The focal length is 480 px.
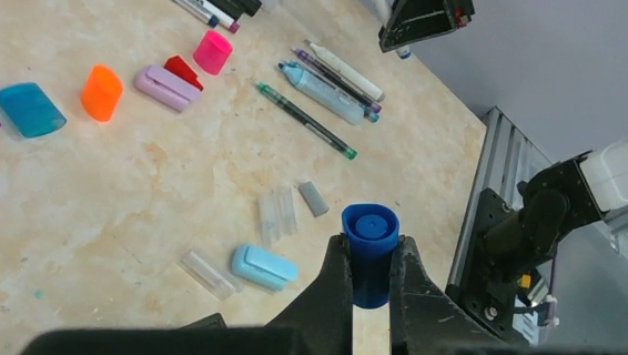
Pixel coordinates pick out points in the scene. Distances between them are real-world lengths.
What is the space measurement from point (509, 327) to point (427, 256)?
0.115m

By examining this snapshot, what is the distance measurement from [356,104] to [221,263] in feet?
0.814

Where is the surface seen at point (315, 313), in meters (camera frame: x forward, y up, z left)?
(0.087, -0.025, -0.001)

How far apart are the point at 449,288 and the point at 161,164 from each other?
0.291 meters

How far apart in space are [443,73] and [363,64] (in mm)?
219

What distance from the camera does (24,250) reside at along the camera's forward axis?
288mm

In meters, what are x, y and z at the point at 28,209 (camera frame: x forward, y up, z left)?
(0.301, -0.019, 0.165)

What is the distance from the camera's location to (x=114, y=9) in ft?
1.373

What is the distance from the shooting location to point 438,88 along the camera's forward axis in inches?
26.81

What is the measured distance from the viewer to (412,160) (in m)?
0.548

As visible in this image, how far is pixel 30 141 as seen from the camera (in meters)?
0.323

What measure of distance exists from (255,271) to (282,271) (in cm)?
1.9

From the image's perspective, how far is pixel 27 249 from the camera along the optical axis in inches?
11.37

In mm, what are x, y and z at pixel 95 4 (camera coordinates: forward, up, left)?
(411, 138, 173)

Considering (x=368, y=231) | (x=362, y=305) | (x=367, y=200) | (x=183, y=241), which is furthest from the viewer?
(x=367, y=200)

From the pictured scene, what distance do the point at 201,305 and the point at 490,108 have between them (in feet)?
1.967

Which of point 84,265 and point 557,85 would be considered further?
point 557,85

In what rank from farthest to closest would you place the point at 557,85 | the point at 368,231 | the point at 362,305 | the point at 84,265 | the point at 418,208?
the point at 557,85, the point at 418,208, the point at 84,265, the point at 368,231, the point at 362,305

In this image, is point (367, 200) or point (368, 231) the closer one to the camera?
point (368, 231)

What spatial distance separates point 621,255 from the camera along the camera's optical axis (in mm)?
733

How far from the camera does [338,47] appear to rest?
0.585 meters

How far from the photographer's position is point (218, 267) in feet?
1.118

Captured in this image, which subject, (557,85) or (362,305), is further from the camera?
(557,85)
